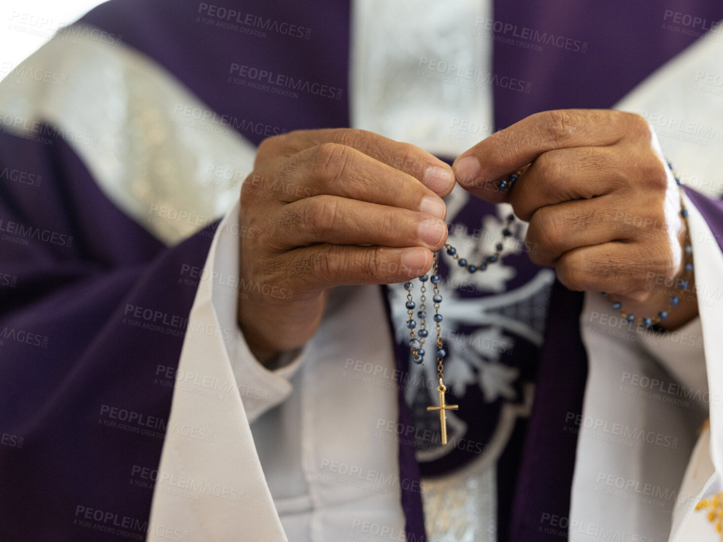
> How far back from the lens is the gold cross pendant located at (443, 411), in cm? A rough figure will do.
Close to 41 cm.
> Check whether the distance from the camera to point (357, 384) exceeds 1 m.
no
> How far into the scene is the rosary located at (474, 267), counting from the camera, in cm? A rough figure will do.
Close to 42 cm.
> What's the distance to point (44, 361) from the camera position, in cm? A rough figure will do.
It's 44 cm away.
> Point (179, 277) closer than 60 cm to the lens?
yes
